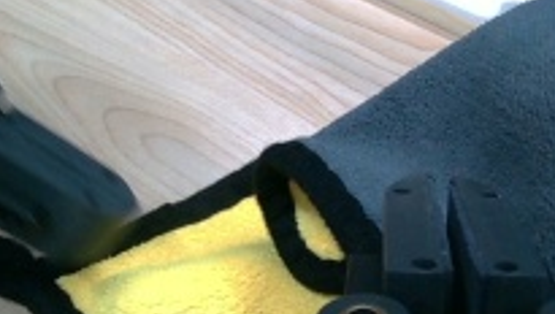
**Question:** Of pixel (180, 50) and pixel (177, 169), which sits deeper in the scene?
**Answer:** pixel (180, 50)

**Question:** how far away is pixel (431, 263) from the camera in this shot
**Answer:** ~0.077 m

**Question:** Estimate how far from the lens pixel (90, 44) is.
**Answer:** ~0.271 m

